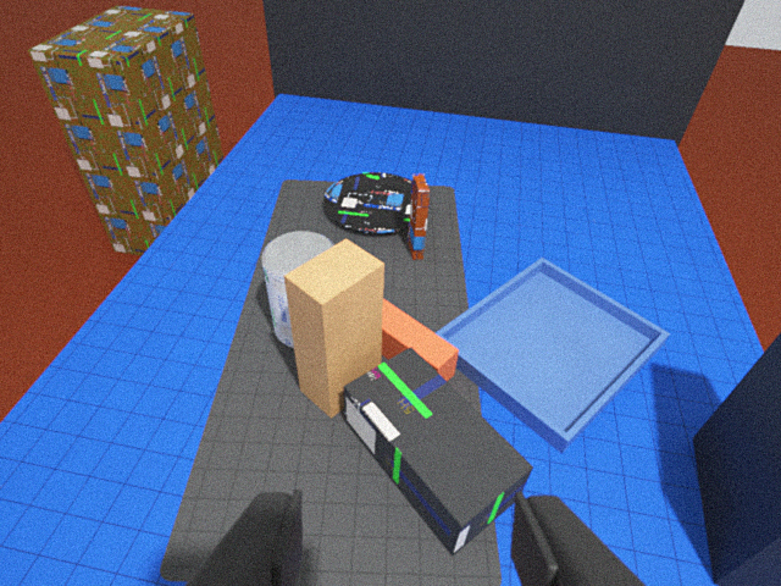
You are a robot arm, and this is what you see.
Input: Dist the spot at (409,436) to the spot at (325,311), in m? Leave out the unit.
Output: 0.124
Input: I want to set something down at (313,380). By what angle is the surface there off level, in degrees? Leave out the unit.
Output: 90
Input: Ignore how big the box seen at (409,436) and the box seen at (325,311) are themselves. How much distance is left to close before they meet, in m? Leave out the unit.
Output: 0.012
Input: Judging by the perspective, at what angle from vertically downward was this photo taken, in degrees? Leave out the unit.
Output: 46
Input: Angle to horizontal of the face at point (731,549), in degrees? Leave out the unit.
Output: 90
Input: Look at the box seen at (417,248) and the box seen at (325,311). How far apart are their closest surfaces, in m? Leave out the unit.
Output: 0.174
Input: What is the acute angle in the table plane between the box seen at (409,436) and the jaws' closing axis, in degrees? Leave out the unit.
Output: 52
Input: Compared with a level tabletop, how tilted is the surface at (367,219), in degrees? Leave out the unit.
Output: 0
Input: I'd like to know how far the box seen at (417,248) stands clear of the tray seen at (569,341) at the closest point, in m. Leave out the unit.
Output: 0.112
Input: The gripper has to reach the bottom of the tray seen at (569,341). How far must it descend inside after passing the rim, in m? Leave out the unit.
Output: 0.016
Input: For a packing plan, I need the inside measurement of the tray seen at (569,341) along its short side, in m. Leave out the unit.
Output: 0.157
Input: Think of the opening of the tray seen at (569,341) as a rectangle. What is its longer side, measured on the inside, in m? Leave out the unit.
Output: 0.186
